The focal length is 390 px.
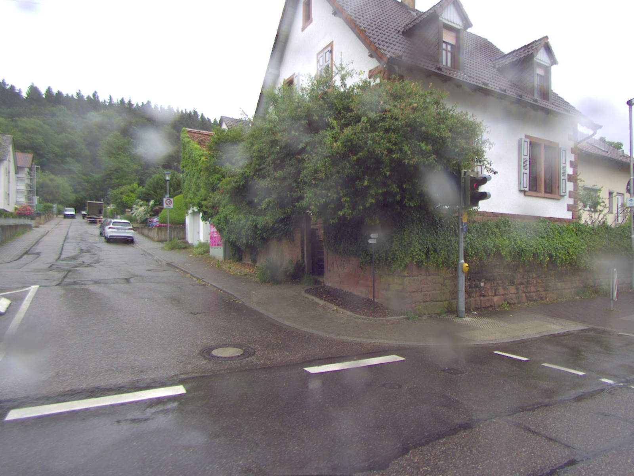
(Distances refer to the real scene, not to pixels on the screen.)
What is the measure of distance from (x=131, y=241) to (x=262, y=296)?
20.3 metres

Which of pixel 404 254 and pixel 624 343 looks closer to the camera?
pixel 404 254

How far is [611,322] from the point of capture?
823 cm

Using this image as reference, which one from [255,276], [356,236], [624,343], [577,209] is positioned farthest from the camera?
[577,209]

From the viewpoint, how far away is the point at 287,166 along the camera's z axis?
821 cm

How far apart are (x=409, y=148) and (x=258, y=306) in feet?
14.8

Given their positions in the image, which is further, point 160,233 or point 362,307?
point 160,233

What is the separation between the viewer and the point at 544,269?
11013mm

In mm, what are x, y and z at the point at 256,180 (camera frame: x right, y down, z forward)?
(-1451, -1306, 9267)

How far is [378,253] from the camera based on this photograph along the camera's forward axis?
8692 mm

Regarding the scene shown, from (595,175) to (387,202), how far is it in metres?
21.2

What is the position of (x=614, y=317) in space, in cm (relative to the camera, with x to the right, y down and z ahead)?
(658, 168, 868)

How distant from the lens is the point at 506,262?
10.1 metres

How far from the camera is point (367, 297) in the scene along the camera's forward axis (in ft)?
29.6

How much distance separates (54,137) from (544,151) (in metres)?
16.4

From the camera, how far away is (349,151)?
7.66 metres

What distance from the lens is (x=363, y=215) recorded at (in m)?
7.93

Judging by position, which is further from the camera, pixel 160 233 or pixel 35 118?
pixel 160 233

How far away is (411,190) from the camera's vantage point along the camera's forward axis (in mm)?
7886

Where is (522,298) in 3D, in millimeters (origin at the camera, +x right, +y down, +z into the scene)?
(5418, 1527, 10315)

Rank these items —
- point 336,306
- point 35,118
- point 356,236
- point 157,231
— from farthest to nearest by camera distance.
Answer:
point 157,231, point 356,236, point 336,306, point 35,118

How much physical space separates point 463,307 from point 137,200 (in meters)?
45.4

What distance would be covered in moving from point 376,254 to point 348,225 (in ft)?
3.75
